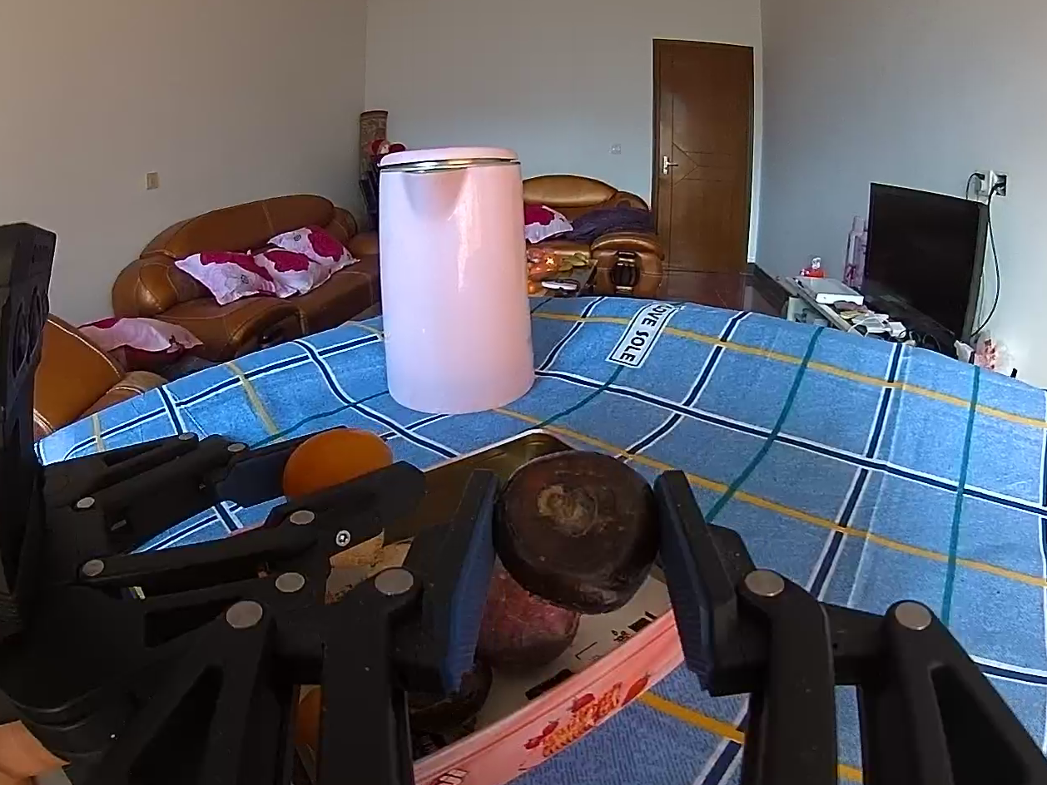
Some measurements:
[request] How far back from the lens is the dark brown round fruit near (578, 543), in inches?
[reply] Roughly 4.0in from the viewpoint.
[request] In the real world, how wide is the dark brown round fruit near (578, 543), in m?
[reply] 0.037m or so.
